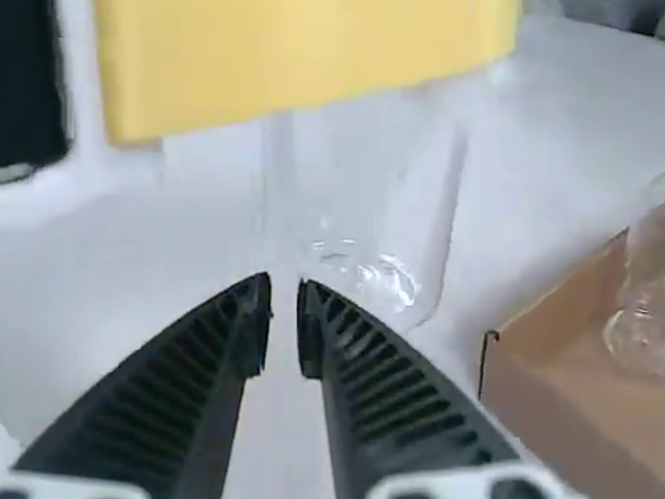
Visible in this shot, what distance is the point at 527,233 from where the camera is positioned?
377 mm

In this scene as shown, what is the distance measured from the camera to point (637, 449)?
279 millimetres

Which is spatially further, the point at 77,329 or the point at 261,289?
the point at 77,329

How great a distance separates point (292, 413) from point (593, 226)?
20.8cm

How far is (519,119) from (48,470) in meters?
0.43

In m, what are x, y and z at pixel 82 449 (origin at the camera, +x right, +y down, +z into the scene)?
(-0.034, 0.027, 0.086)

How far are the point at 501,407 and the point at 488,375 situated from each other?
15 mm

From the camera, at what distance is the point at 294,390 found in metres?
0.31

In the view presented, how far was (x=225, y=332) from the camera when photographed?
117 mm

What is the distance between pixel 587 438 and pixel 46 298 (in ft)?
0.97

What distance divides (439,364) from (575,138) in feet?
0.70

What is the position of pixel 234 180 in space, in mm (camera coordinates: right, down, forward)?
(-68, -48, 435)

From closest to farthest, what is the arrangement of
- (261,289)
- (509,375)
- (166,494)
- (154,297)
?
1. (166,494)
2. (261,289)
3. (509,375)
4. (154,297)

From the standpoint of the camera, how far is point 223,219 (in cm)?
40.8

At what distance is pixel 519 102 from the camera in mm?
474

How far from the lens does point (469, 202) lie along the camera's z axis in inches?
15.76

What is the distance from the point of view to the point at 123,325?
352mm

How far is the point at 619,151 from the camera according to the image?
1.388ft

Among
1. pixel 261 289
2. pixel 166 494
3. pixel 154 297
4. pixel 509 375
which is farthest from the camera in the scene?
pixel 154 297

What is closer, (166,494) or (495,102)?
(166,494)

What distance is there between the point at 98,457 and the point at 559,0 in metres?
0.56

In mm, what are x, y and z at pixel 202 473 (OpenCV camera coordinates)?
(-19, 33, 95)

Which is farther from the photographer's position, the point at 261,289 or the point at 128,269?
the point at 128,269
